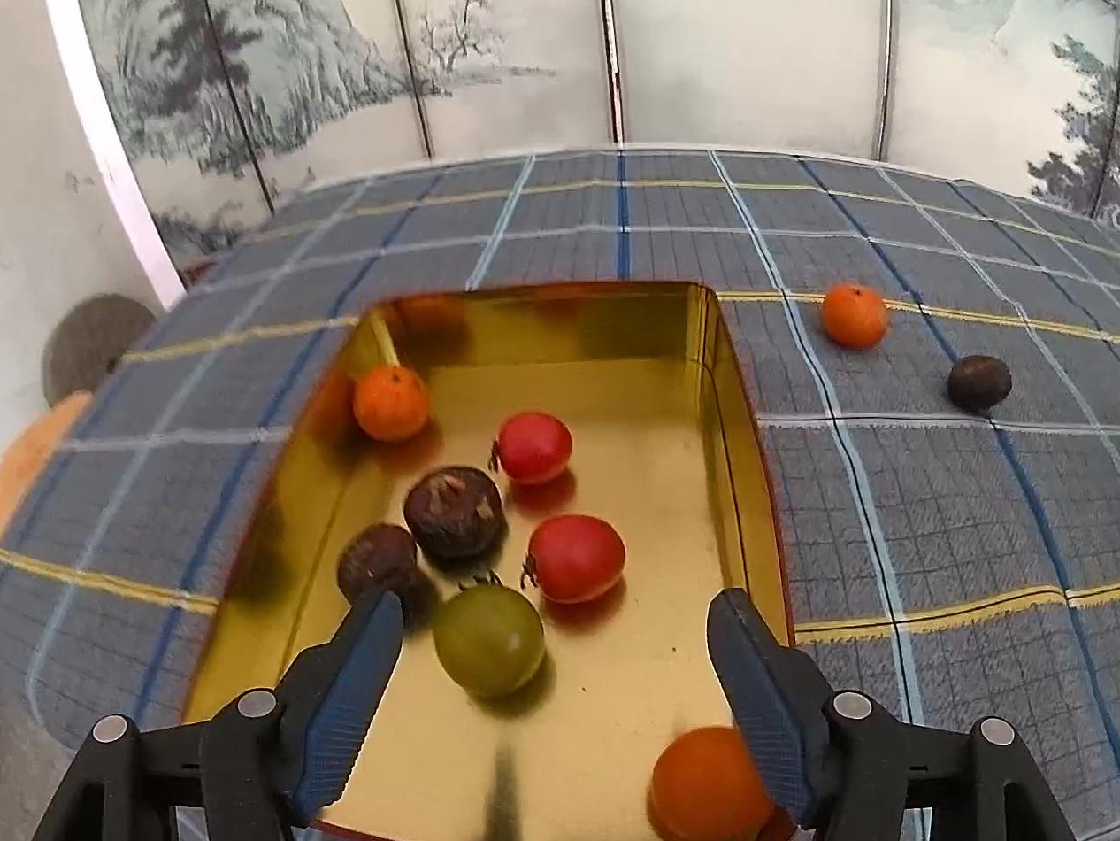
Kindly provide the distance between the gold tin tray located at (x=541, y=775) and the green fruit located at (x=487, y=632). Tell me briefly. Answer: I'd say 52 mm.
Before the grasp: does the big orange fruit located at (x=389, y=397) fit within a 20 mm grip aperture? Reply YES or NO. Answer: NO.
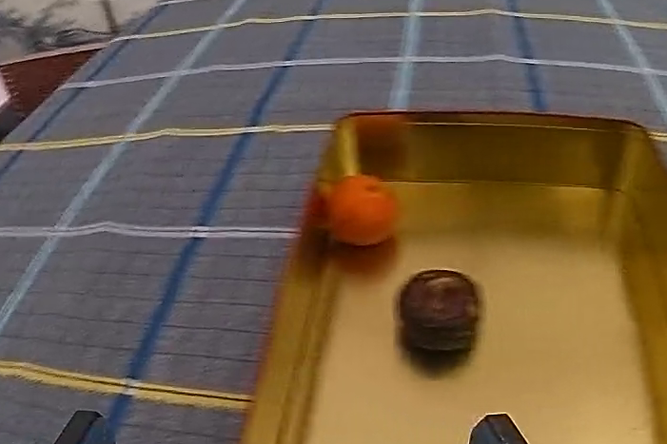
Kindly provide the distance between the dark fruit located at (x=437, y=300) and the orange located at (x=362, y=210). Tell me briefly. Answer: I'd say 66 mm.
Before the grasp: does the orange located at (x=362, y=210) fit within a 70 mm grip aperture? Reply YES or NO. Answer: YES.
